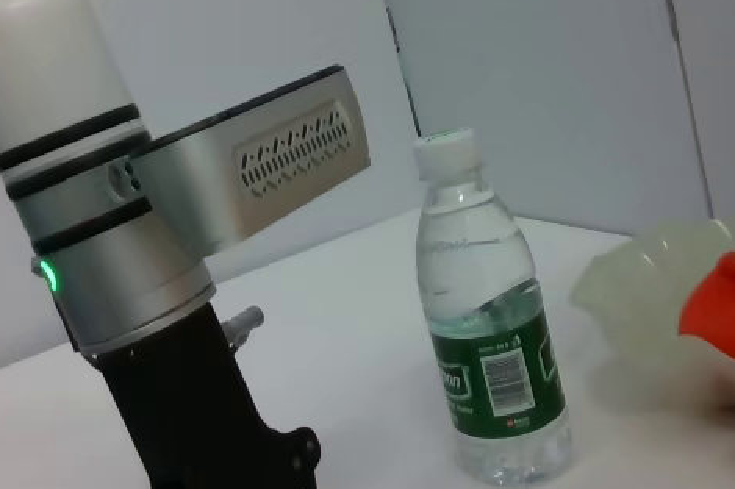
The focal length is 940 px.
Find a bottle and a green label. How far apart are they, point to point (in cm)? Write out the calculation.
Bottle: at (479, 292), depth ≈ 45.9 cm
Green label: at (501, 378), depth ≈ 46.1 cm
Difference across the image ≈ 4.3 cm
Depth difference = 46.1 - 45.9 = 0.2 cm
Distance = √(difference across the image² + depth difference²) = √(4.3² + 0.2²) = 4.3 cm
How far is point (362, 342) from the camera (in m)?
0.717
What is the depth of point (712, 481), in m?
0.442
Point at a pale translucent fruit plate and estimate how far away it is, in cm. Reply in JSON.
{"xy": [635, 288], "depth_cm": 59.1}
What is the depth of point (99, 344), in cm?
36.7
